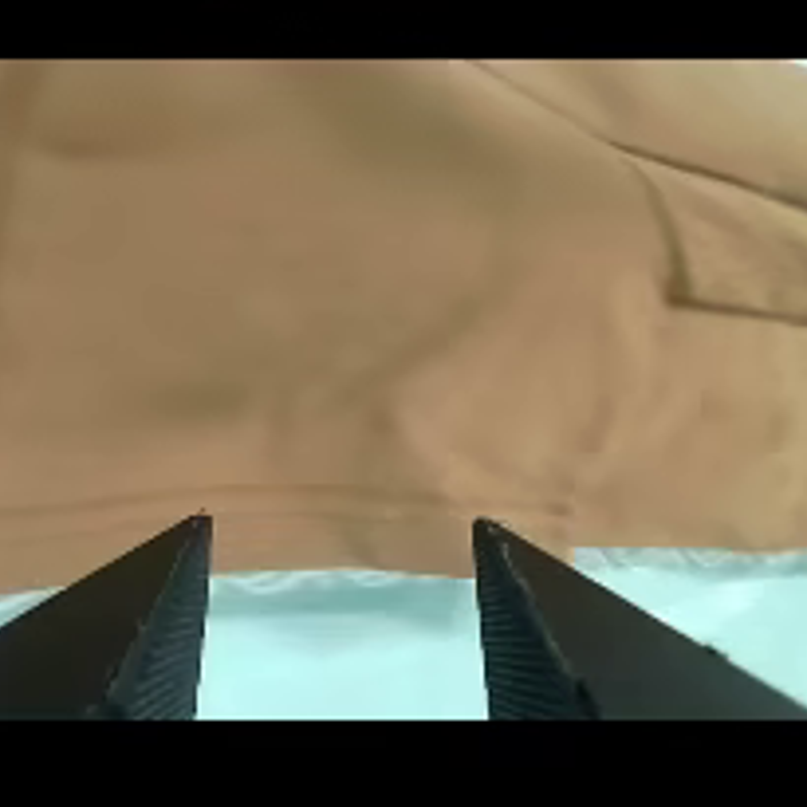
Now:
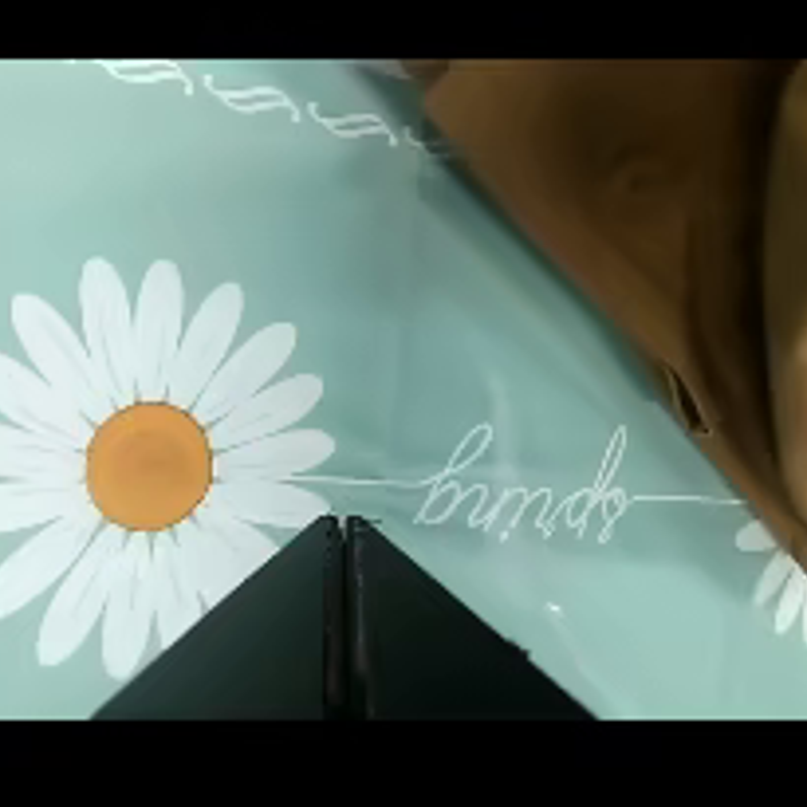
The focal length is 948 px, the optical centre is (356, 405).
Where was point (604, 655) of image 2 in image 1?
out of view
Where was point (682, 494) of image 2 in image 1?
out of view
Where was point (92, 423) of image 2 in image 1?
out of view
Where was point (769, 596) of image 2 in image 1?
out of view
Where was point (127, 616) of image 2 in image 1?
out of view
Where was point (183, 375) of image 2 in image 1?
out of view
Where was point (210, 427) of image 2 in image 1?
out of view
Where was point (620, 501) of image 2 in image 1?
out of view
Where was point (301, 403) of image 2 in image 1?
out of view
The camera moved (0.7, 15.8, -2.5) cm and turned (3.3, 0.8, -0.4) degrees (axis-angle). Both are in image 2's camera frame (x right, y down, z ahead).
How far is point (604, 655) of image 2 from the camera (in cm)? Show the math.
In image 1: out of view, so can't triangulate
Depth by eye ≈ 36.3 cm
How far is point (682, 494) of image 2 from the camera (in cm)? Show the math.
In image 1: out of view, so can't triangulate
Depth by eye ≈ 38.0 cm
